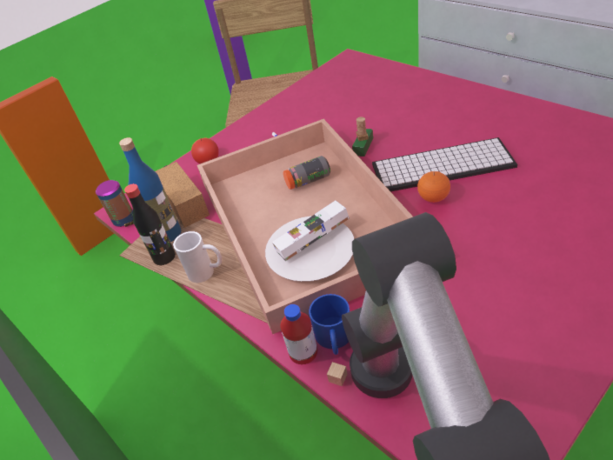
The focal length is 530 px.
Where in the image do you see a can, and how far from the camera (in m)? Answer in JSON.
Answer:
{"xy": [115, 203], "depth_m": 1.427}

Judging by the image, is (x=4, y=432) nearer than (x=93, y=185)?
Yes

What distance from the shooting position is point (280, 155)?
1.595 meters

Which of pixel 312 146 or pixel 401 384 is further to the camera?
pixel 312 146

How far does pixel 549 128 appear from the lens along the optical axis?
1.516 meters

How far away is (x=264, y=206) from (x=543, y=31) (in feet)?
3.819

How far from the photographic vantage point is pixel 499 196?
4.424 feet

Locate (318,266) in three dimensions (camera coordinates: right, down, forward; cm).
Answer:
(2.8, 8.6, 125.7)

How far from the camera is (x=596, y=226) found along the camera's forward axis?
4.034 feet

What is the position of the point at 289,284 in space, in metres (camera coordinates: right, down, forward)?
(-0.039, 0.127, 1.235)

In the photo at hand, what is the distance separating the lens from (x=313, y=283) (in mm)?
1228

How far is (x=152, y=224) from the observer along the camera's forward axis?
1261 millimetres

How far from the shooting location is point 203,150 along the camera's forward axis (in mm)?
1588

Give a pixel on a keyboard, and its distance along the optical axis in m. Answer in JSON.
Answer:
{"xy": [444, 162], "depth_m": 1.451}

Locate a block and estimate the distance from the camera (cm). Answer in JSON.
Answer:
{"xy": [363, 144], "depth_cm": 153.8}

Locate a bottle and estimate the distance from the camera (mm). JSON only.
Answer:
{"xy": [298, 336], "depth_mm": 1013}

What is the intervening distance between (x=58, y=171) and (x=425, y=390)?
84.28 inches

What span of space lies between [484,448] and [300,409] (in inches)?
54.27

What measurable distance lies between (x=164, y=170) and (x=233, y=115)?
36.30 inches

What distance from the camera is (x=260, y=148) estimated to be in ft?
5.094

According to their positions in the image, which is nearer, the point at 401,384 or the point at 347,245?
the point at 401,384
